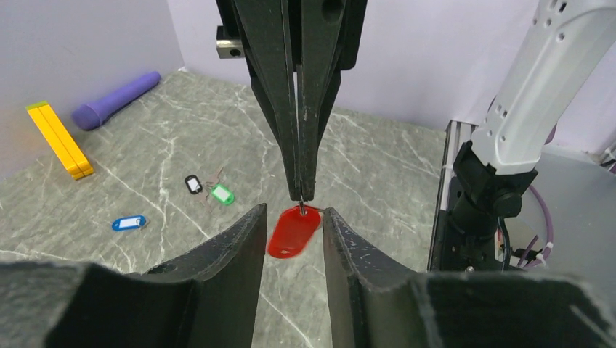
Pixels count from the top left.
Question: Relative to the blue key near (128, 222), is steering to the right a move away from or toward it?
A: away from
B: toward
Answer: A: away from

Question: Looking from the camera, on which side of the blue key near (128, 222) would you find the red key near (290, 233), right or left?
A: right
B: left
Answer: A: right

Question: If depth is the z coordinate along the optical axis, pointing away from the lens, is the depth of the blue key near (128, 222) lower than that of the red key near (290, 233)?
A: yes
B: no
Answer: B: no

